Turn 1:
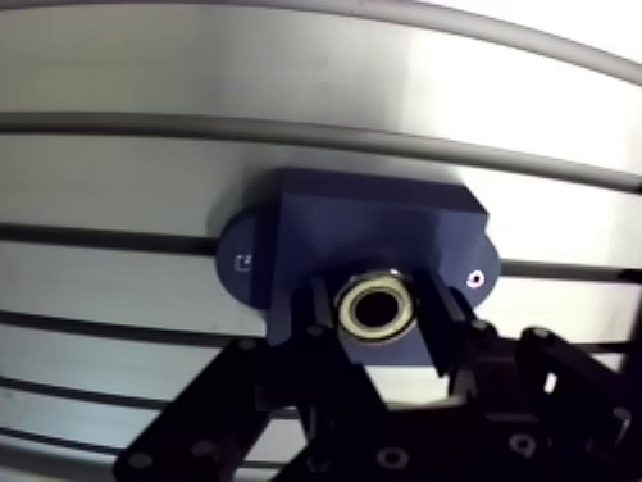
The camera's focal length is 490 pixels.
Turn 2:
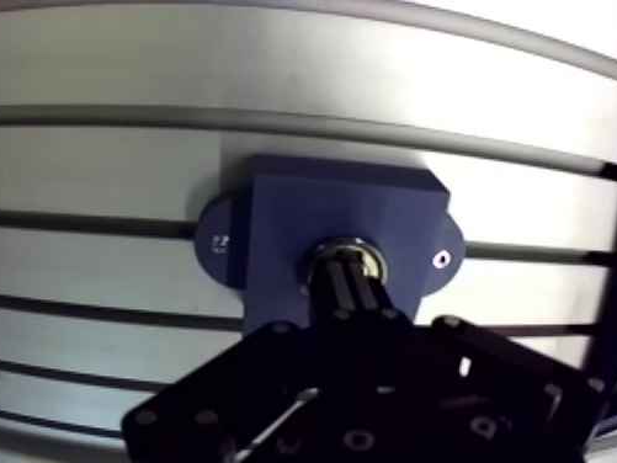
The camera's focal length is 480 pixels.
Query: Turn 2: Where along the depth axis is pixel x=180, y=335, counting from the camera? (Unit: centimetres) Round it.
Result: 23
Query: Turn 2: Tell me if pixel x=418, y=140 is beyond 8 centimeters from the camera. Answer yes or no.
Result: yes
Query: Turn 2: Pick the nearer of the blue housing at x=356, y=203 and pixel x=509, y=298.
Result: blue housing at x=356, y=203
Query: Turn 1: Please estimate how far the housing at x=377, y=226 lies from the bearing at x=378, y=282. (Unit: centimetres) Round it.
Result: 2
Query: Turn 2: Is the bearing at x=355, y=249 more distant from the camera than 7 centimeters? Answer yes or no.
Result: yes
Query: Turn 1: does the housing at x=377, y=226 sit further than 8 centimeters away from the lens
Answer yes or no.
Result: yes
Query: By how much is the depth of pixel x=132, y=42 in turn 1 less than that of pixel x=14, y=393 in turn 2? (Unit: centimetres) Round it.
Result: 9
